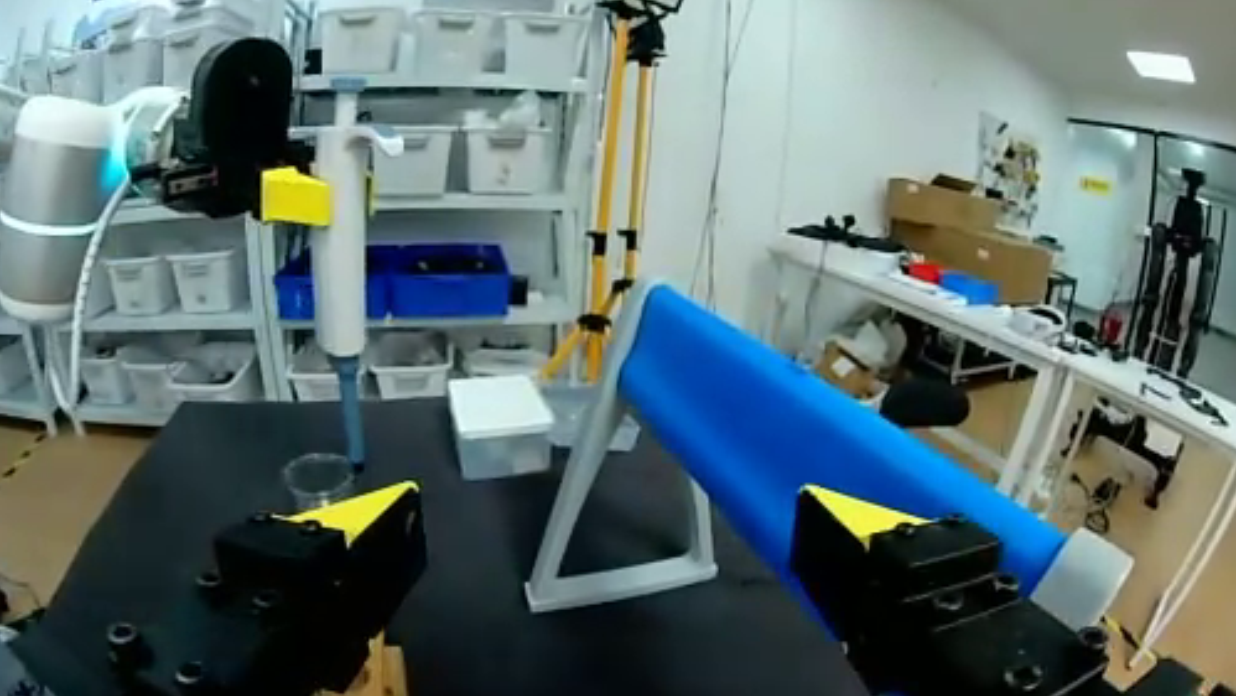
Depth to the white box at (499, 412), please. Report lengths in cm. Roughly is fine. 56 centimetres.
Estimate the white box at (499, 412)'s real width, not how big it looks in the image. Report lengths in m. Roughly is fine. 0.11 metres.
